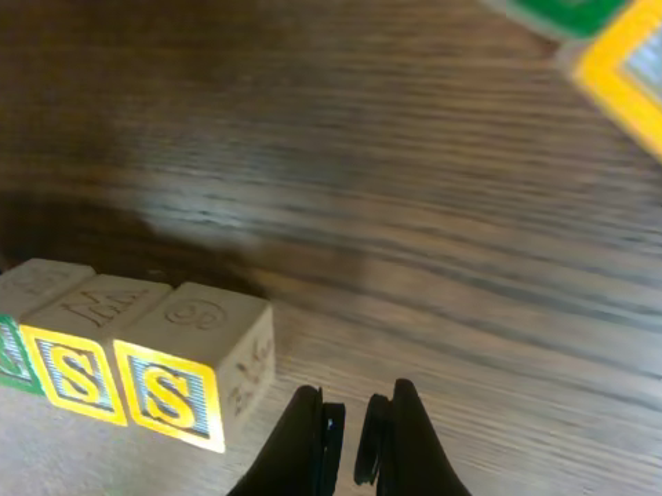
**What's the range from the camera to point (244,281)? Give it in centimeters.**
Around 12.9 centimetres.

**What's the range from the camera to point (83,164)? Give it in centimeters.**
Around 13.1 centimetres.

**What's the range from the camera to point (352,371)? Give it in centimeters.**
Around 13.1 centimetres.

